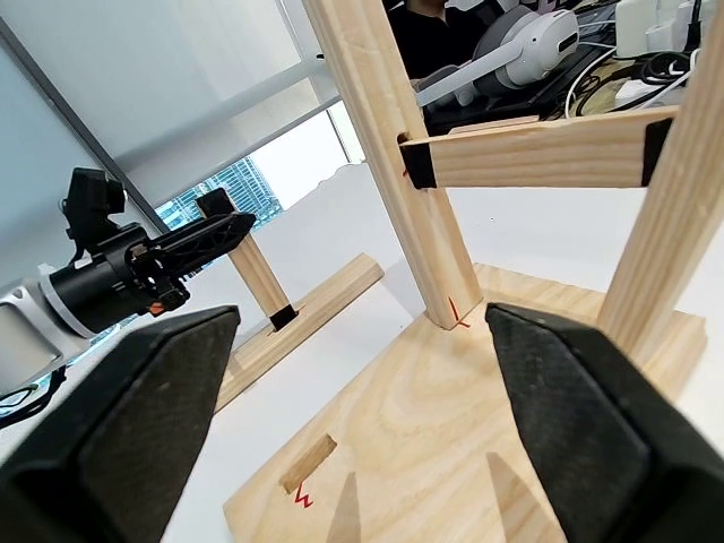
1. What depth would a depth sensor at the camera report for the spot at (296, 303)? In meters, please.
0.356
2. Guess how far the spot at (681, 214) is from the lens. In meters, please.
0.100
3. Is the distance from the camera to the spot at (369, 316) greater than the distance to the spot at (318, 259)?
Nope.
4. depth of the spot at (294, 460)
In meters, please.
0.204
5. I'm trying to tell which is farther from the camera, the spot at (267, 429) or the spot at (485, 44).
spot at (485, 44)
